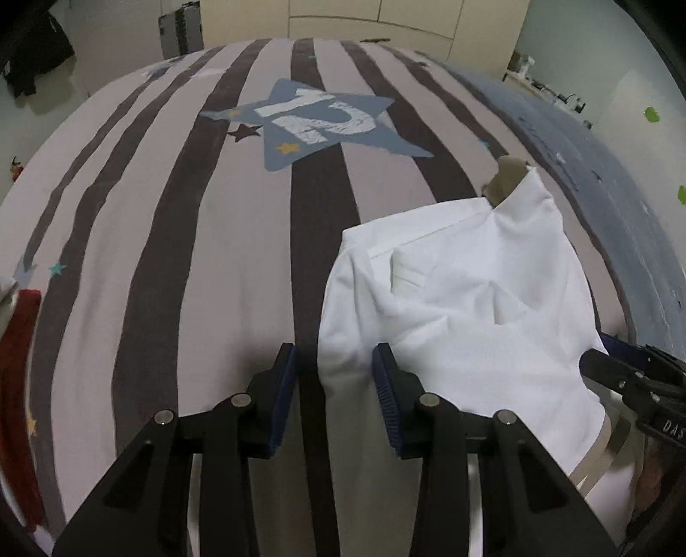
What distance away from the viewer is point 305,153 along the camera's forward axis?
0.575 ft

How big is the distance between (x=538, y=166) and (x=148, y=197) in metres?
0.420

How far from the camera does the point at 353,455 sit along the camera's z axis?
0.088 meters

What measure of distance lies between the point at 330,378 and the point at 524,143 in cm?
41.0

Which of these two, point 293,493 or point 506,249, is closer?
point 293,493

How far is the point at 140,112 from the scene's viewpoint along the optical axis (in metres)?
0.206

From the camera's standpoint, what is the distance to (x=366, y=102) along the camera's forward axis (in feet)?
0.791

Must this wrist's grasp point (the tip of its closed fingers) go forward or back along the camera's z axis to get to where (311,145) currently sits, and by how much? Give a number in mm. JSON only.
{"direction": "forward", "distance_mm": 51}

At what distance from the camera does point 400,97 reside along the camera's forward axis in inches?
10.53

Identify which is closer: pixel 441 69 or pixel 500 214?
pixel 500 214

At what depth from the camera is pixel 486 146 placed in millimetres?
234

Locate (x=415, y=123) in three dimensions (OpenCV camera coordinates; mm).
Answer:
(81, -163, 230)

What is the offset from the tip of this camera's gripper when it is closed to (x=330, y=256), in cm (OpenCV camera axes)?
(-0.3, -4.7, 0.2)

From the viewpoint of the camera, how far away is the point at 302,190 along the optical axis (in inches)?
6.12

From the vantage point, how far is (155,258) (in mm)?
119

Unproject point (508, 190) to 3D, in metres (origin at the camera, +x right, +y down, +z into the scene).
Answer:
(0.130, -0.069, 0.161)

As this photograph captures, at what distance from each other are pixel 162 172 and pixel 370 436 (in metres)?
0.212

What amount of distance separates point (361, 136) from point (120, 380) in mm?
237

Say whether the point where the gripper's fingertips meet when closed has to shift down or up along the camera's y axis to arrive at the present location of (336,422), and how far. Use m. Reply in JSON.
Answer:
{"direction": "down", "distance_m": 0.023}

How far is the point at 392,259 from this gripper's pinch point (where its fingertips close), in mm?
55

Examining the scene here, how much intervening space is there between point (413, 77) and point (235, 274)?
0.439 metres

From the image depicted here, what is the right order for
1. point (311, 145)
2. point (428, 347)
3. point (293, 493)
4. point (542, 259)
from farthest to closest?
point (311, 145) → point (542, 259) → point (428, 347) → point (293, 493)

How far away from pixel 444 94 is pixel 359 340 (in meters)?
0.408

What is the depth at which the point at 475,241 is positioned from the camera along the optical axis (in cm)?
14.8

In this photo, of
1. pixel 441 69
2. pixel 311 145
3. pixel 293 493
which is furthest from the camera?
pixel 441 69

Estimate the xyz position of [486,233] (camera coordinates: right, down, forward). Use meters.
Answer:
(0.099, -0.031, 0.152)
